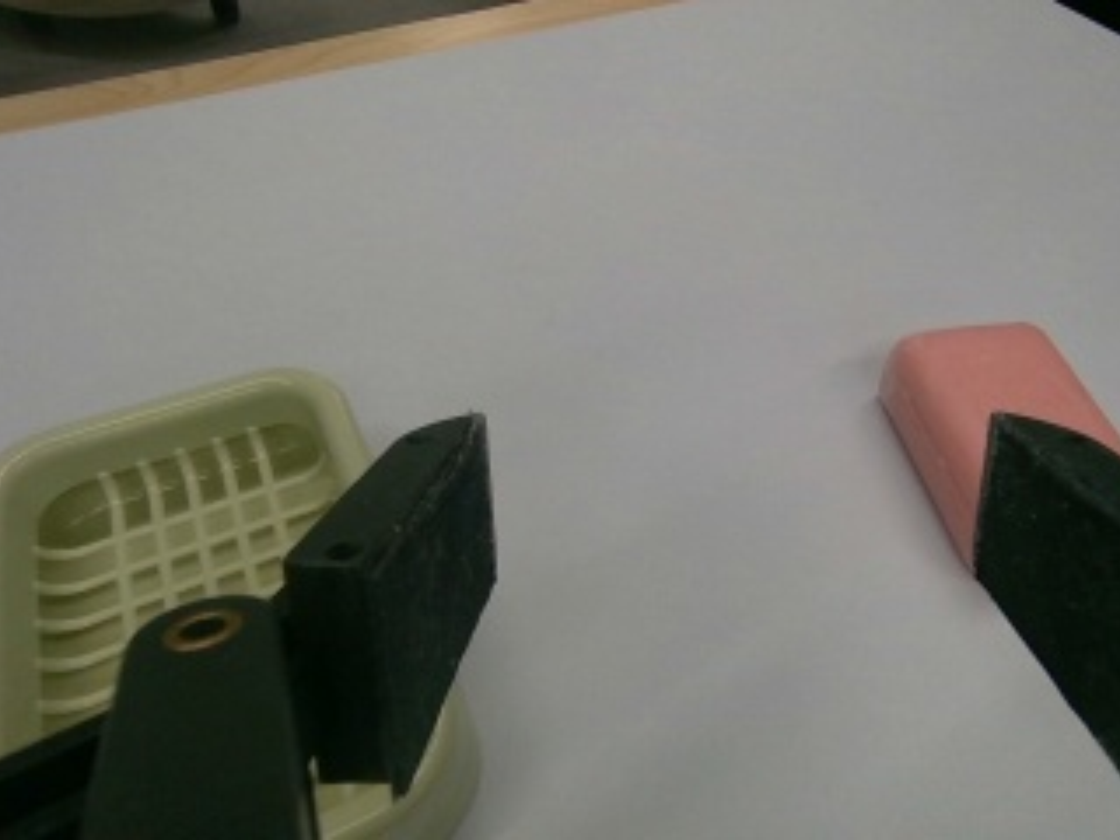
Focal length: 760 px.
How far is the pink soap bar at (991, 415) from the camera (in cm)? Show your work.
Real size ≈ 5.6 cm
Edges: (916, 468), (1065, 364)
Apparent size = √((1065 − 916)² + (468 − 364)²) = 182 px
Distance from the camera = focal length × real size ÷ apparent size = 760 × 5.6 ÷ 182 = 23.4 cm
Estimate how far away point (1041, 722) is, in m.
0.189
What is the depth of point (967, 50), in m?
0.420
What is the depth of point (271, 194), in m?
0.296
